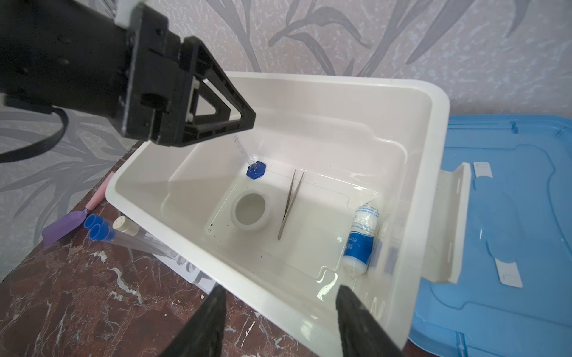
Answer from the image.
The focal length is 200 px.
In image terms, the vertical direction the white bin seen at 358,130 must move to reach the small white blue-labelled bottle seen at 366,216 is down.
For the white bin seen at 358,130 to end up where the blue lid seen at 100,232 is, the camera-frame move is 30 cm to the left, 11 cm down and 5 cm back.
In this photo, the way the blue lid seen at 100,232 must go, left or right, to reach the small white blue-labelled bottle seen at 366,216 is right.
